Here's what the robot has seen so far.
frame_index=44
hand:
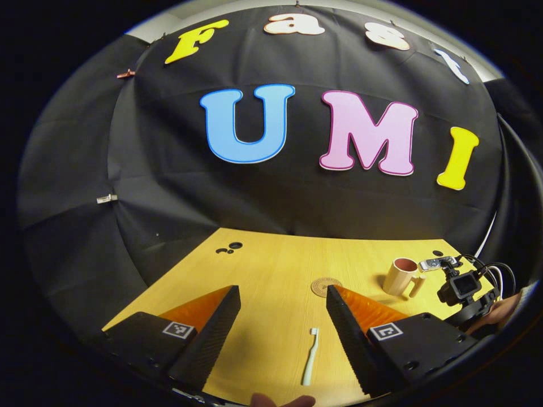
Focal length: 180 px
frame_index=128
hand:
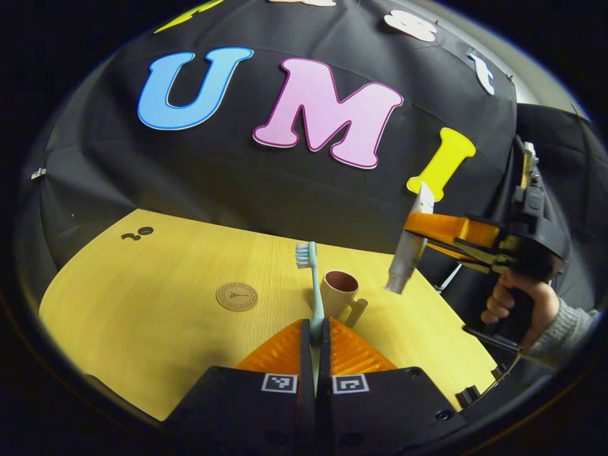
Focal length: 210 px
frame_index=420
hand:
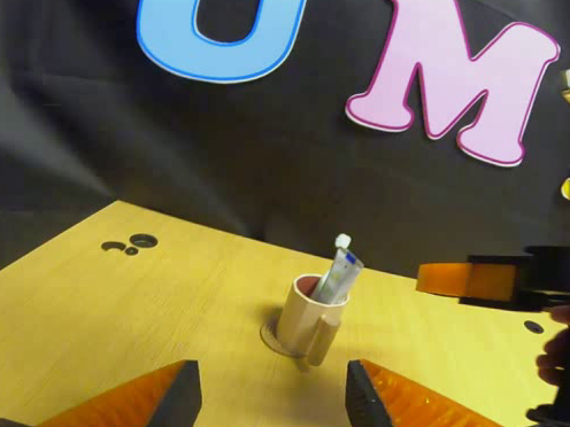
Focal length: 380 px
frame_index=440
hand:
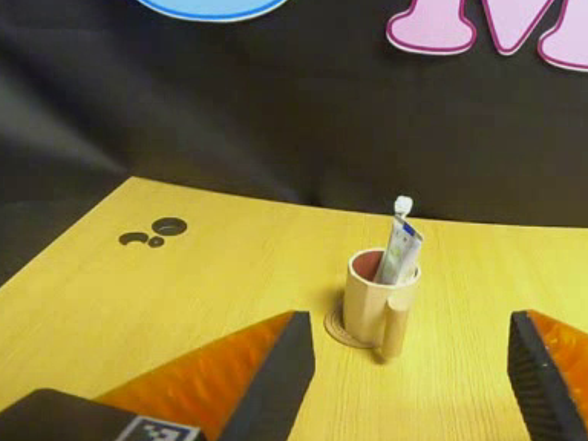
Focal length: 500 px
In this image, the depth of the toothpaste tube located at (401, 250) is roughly 466mm.
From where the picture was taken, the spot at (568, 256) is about 694mm away.
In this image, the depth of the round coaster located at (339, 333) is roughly 551mm.
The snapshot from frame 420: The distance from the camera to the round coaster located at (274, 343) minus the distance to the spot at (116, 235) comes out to -146mm.
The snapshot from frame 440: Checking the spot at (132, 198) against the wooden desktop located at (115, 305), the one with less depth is the wooden desktop located at (115, 305).
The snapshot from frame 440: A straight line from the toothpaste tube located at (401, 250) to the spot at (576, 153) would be 399mm long.
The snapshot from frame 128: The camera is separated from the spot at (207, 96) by 349mm.
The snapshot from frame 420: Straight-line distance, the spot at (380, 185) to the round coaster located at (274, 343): 367mm.
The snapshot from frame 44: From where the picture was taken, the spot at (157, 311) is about 297mm away.
